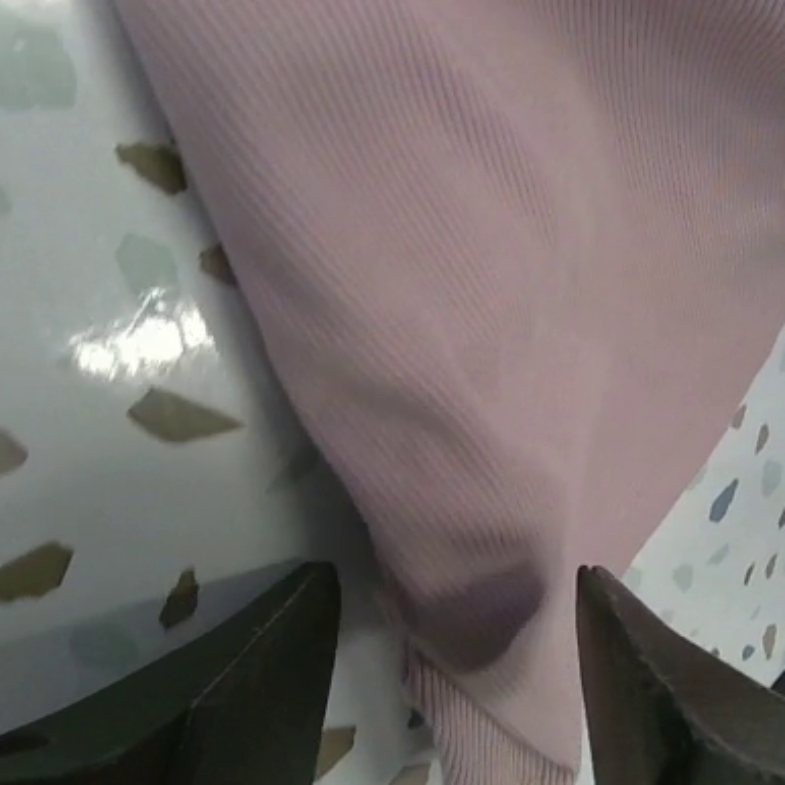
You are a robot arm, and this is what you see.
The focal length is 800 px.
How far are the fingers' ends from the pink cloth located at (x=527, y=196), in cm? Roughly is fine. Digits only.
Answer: 7
